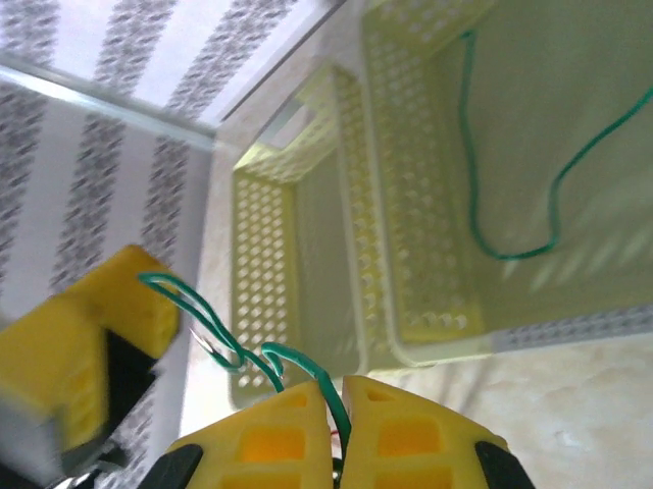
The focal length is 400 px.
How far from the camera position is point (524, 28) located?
29.6cm

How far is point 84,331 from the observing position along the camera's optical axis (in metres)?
0.138

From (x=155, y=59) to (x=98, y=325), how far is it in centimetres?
68.3

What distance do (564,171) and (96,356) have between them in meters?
0.275

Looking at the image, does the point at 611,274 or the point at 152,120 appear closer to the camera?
the point at 611,274

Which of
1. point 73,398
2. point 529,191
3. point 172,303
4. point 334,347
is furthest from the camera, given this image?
point 334,347

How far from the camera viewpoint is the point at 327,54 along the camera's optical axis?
0.534 metres

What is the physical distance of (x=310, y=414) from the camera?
0.241 feet

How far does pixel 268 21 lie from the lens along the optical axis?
1.949 feet

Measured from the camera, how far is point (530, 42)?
29.1cm

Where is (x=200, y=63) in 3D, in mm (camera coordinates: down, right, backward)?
(-322, -219, -692)

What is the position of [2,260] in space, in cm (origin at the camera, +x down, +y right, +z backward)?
(1.9, -54.0, -66.2)

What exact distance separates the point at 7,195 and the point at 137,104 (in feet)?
0.947

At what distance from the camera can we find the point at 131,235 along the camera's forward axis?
79.0 cm

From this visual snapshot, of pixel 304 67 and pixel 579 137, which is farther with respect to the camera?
pixel 304 67

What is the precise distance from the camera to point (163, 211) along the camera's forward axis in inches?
32.91

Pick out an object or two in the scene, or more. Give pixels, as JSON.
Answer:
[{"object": "green cable", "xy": [306, 365]}]

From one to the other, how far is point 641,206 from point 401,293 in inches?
5.56
